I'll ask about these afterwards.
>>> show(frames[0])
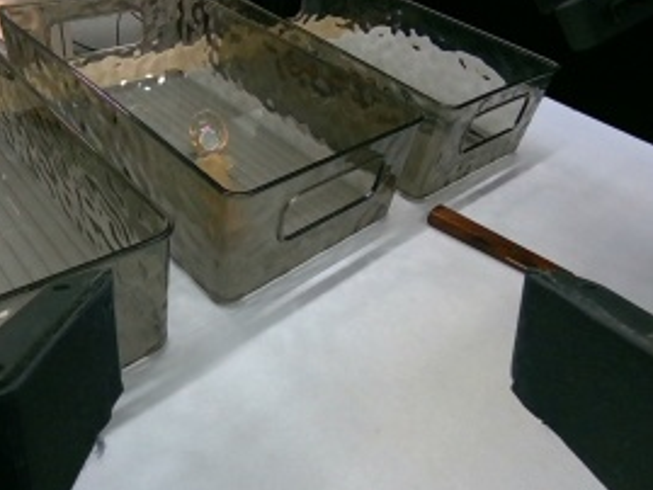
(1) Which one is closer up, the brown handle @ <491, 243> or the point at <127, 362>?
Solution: The point at <127, 362>
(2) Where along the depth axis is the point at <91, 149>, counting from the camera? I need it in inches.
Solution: 9.5 in
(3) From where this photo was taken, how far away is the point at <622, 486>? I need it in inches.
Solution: 3.0 in
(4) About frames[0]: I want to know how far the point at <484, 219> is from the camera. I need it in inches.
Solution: 15.5 in
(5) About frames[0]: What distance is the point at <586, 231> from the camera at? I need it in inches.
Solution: 16.0 in
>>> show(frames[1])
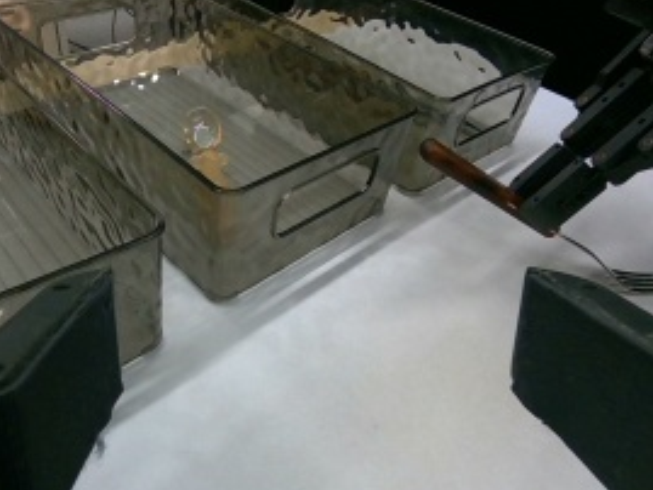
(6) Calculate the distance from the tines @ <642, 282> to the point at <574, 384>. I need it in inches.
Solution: 12.8 in
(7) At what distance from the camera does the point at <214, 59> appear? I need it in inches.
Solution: 17.6 in
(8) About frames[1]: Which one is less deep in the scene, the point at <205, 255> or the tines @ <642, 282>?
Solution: The point at <205, 255>
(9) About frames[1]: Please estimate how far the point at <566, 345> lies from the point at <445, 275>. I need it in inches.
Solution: 9.9 in
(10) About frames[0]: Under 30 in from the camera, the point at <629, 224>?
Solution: Yes
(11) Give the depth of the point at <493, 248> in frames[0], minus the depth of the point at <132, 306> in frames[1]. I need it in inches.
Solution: 5.4 in
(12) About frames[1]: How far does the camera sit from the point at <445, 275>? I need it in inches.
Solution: 13.1 in
